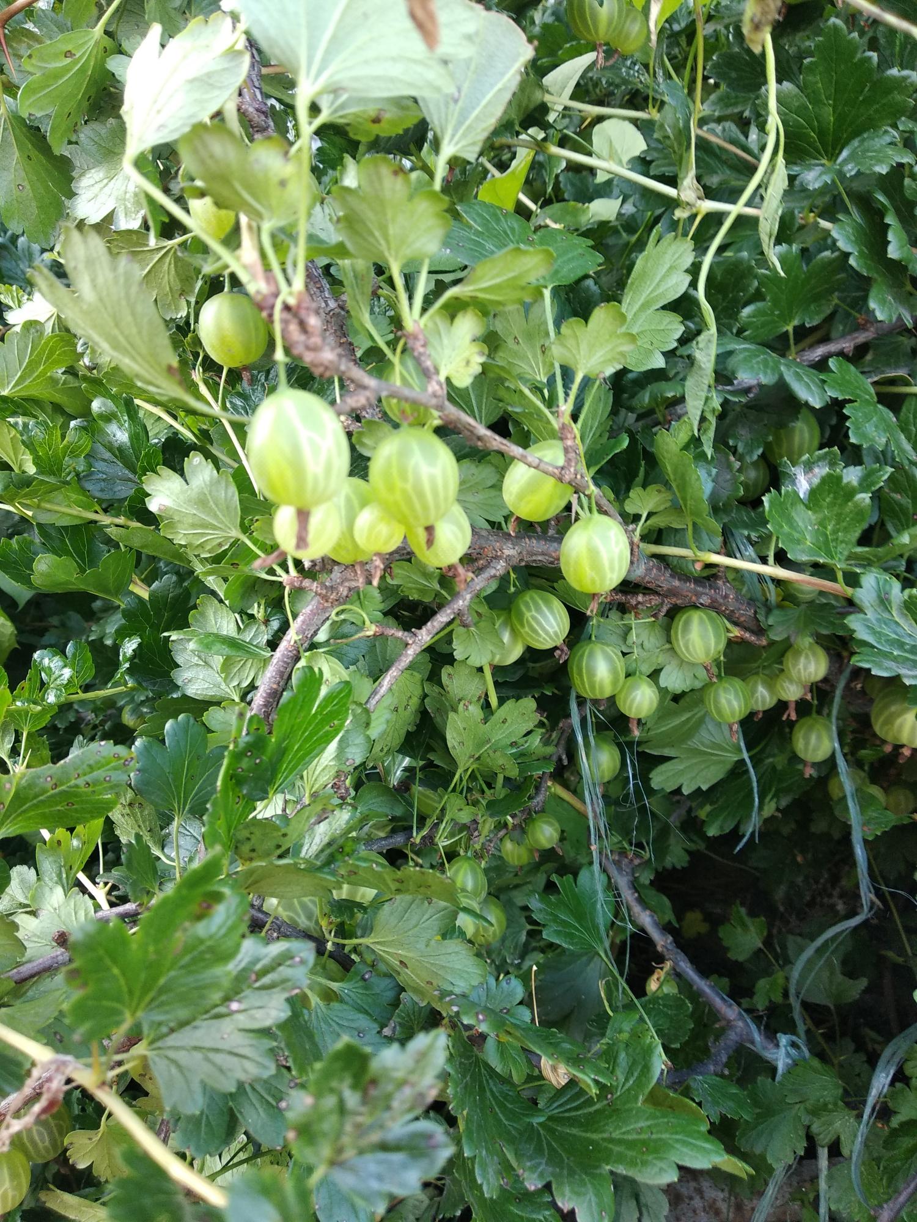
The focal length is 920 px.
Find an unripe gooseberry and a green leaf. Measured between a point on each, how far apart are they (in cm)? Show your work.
Unripe gooseberry: at (297, 448), depth ≈ 14.4 cm
Green leaf: at (114, 313), depth ≈ 15.2 cm
Offset across the image ≈ 4.0 cm
Depth offset = 15.2 - 14.4 = 0.8 cm
Straight-line distance = √(offset across the image² + depth offset²) = √(4.0² + 0.8²) = 4.1 cm
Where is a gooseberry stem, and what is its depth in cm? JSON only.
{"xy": [746, 567], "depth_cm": 24.5}
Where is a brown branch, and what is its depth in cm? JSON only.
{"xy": [504, 559], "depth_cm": 23.3}
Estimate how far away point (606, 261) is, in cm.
28.9
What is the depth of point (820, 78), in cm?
25.7
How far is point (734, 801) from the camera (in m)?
0.336
